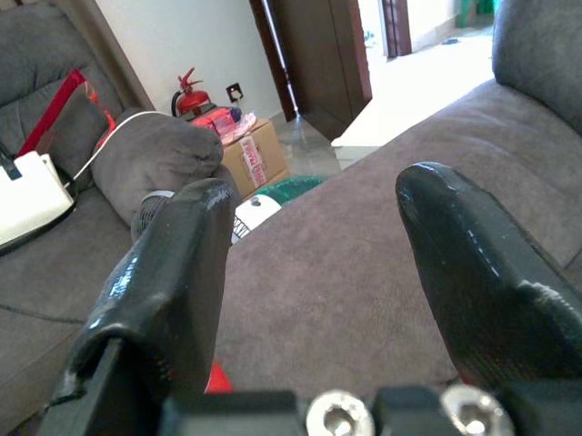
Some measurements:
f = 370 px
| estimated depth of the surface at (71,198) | 41 in |
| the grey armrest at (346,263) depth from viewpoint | 15 in |
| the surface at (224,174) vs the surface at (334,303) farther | The surface at (224,174) |
